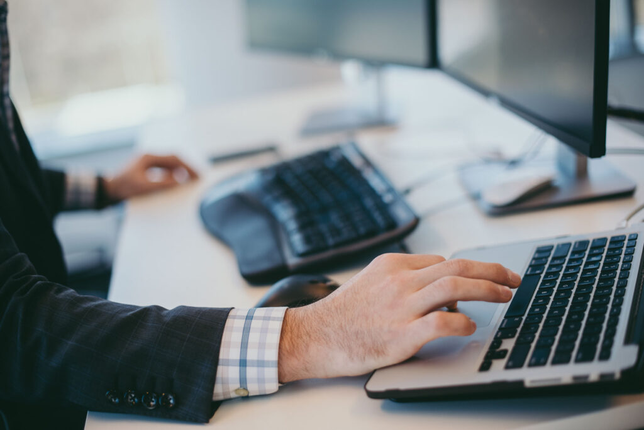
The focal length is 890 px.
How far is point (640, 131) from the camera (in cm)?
135.5
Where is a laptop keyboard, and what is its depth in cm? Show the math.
Pixel: (565, 305)
Opposite edges: (485, 371), (636, 233)
Size in pixels = sqrt((636 - 485)^2 + (371 - 233)^2) = 205 px
Physical size: about 20.7 cm
Distance = focal length * physical size / size in pixels = 890 * 20.7 / 205 = 89.9 cm
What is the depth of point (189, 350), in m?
0.948
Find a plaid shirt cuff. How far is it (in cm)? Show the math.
Pixel: (249, 353)
Opposite edges: (235, 396), (263, 307)
Size in pixels = sqrt((263 - 235)^2 + (396 - 307)^2) = 93 px
Physical size: about 9.9 cm
Distance = focal length * physical size / size in pixels = 890 * 9.9 / 93 = 94.7 cm
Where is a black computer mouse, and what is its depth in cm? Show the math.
Pixel: (297, 291)
Opposite edges: (255, 305), (336, 283)
Size in pixels = sqrt((336 - 255)^2 + (305 - 283)^2) = 84 px
Physical size: about 9.7 cm
Distance = focal length * physical size / size in pixels = 890 * 9.7 / 84 = 102.8 cm
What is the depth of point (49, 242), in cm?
124.0
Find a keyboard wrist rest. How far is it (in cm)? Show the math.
Pixel: (246, 236)
Opposite edges: (217, 198), (279, 277)
Size in pixels = sqrt((279 - 217)^2 + (277 - 198)^2) = 100 px
Physical size: about 13.8 cm
Distance = focal length * physical size / size in pixels = 890 * 13.8 / 100 = 122.8 cm
